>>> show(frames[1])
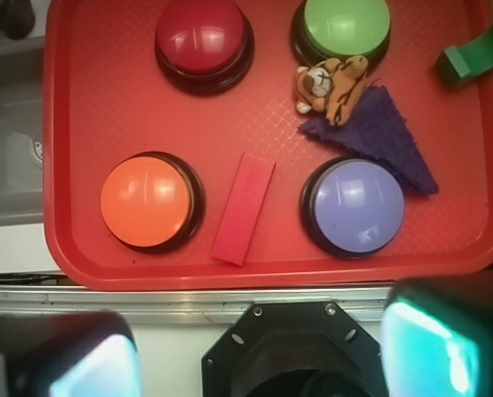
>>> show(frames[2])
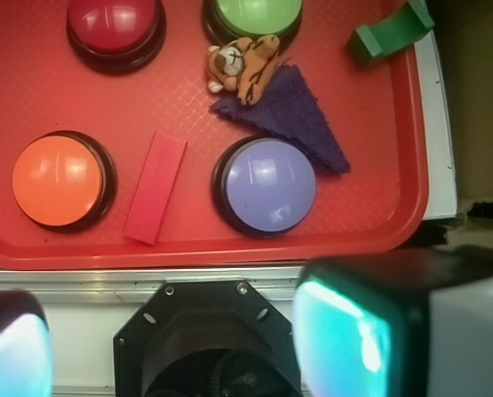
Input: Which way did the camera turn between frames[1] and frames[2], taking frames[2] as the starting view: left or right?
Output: Left
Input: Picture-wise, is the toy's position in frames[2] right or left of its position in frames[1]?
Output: Left
